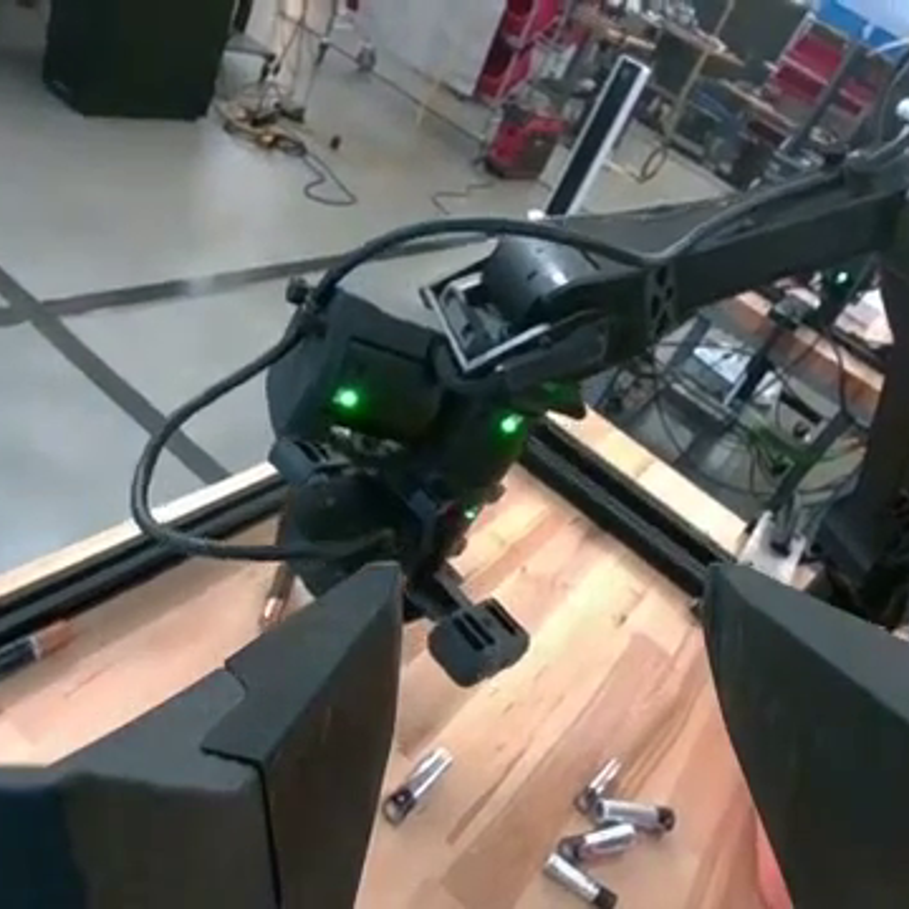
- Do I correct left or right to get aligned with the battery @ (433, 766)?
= left
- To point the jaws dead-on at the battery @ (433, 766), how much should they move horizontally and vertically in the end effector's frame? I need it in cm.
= 4.5 left, 26.5 down
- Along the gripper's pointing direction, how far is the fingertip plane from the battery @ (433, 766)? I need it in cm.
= 28.0
